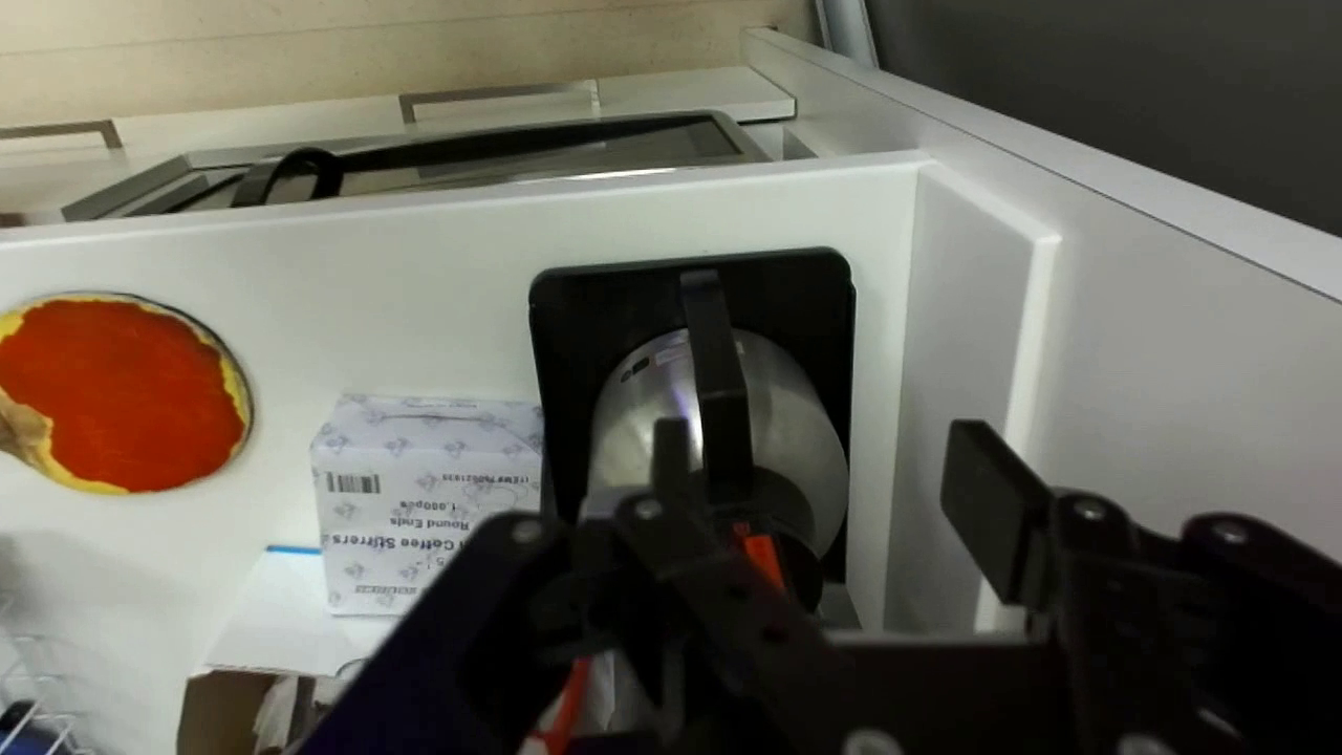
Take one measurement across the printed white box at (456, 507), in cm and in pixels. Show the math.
Actual size: about 14.3 cm
Opposite edges: (317, 503), (537, 510)
Apparent size = sqrt((537 - 317)^2 + (510 - 503)^2) = 220 px
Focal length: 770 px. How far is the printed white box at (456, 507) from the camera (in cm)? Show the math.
Depth = focal length * actual size / apparent size = 770 * 14.3 / 220 = 50.0 cm
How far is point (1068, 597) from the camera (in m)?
0.10
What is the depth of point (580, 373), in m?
0.53
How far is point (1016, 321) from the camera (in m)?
0.40
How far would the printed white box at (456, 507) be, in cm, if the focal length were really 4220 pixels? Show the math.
Depth = focal length * actual size / apparent size = 4220 * 14.3 / 220 = 274.3 cm
